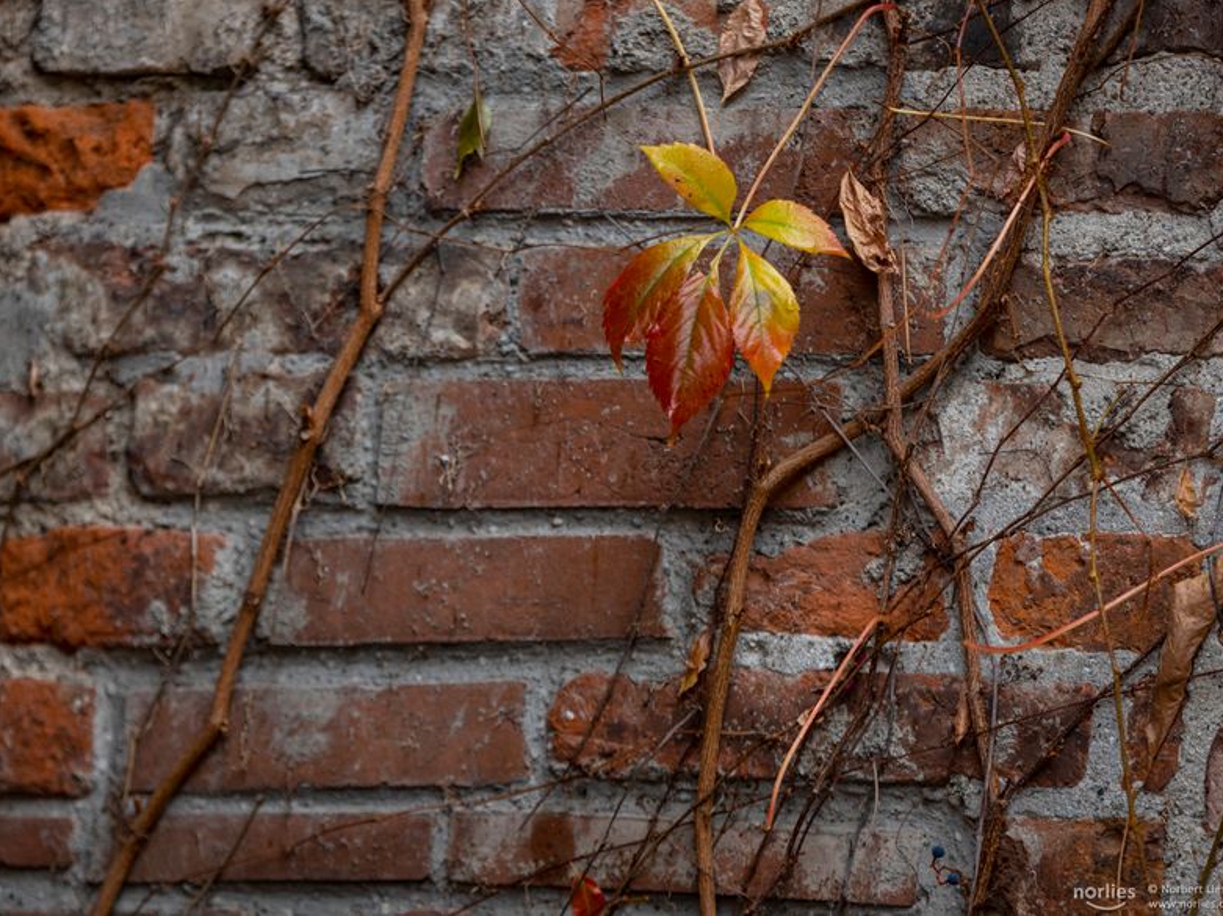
Let me know the length of the small green leaf near 793,227. [inches] Just the number.
1.8
Let me know the length of the shriveled leaf near 1181,652. [inches] Just the number.
4.0
Let me know the length of the red autumn leaf near 689,349. [inches] Just the number.
3.0
Let me know the length of the red brick near 777,711. [inches] Just the number.
10.1
please estimate depth for the shriveled leaf near 1181,652
[inches] Just the number.
35.3
